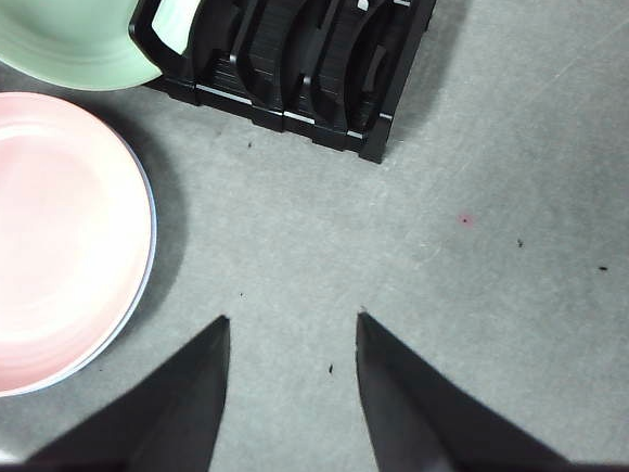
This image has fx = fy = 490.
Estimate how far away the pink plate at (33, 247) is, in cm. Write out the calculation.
True span ≈ 18.9 cm
Edges: (46, 96), (46, 386)
Span in the image = 386 − 96 = 290 px
Depth = focal length × true span ÷ span in the image = 490 × 18.9 ÷ 290 = 31.9 cm
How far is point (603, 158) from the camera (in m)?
0.333
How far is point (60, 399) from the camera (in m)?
0.334
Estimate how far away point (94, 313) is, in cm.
33.1
